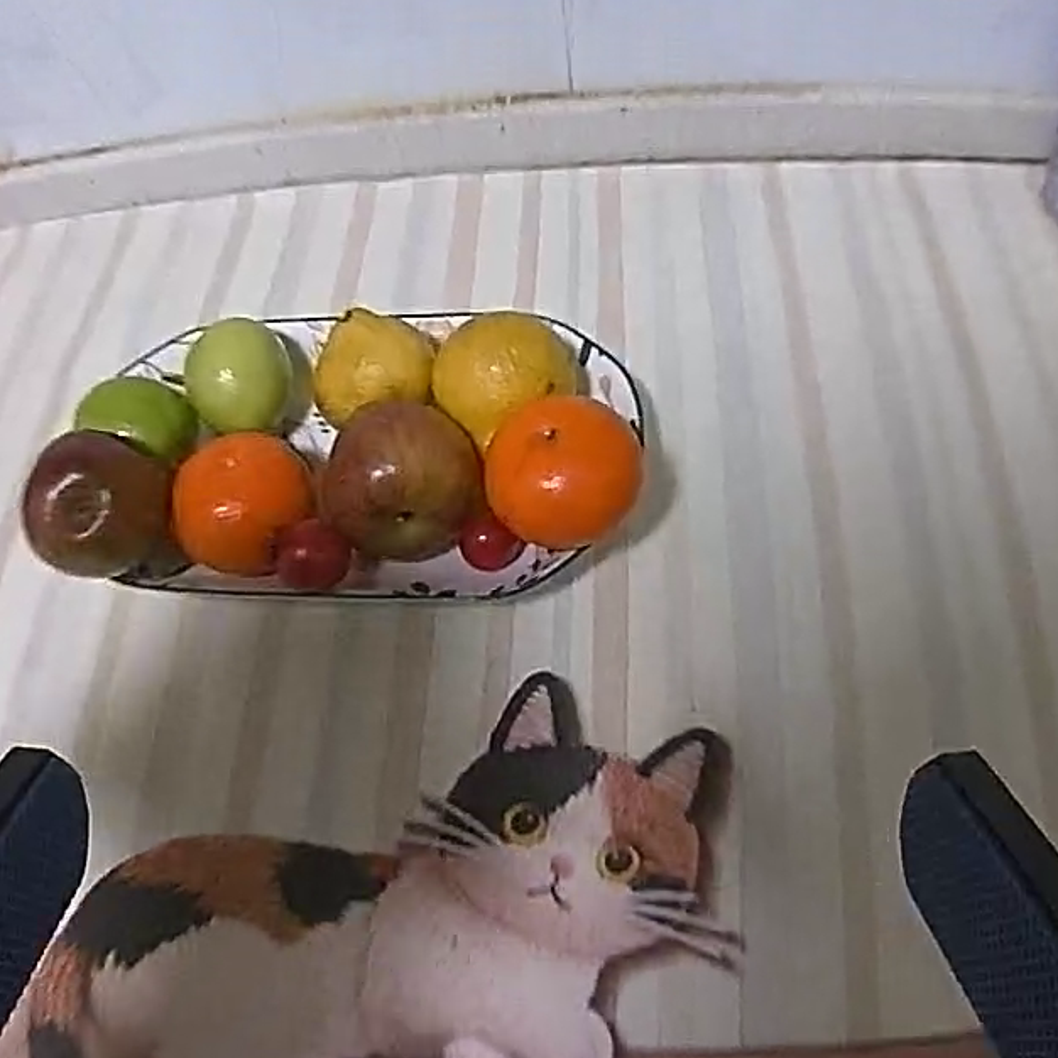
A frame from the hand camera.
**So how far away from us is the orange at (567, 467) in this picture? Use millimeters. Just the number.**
395

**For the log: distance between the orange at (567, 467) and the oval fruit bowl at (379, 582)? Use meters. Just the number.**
0.10

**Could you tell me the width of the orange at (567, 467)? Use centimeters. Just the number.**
6

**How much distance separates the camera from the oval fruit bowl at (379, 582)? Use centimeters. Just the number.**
44

